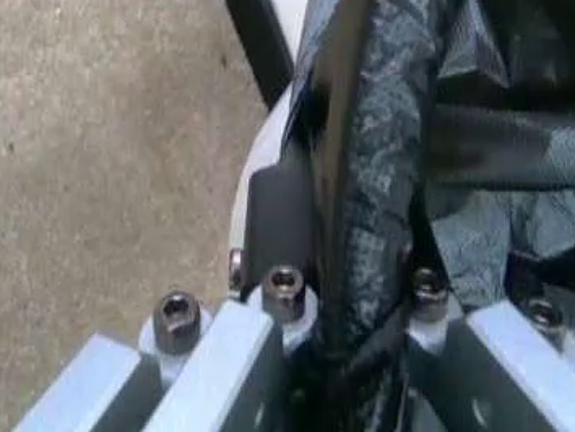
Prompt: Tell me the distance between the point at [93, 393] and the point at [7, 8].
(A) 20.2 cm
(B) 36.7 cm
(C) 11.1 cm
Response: B

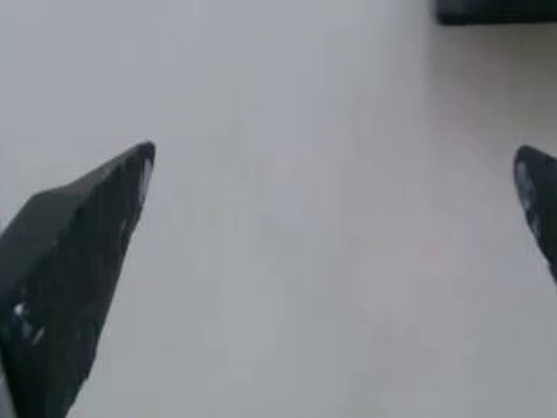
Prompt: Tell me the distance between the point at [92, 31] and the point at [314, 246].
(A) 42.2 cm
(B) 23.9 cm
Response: B

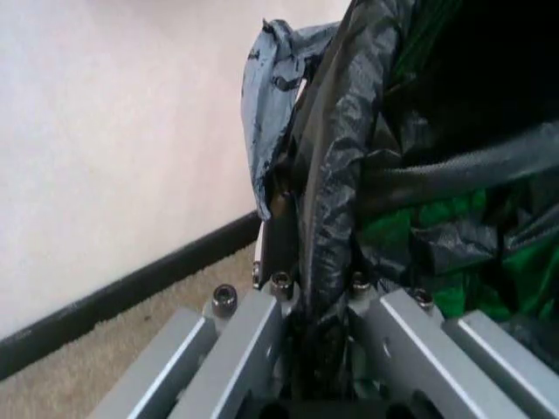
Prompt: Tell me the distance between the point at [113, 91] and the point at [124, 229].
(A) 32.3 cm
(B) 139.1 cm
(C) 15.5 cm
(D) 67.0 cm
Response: C

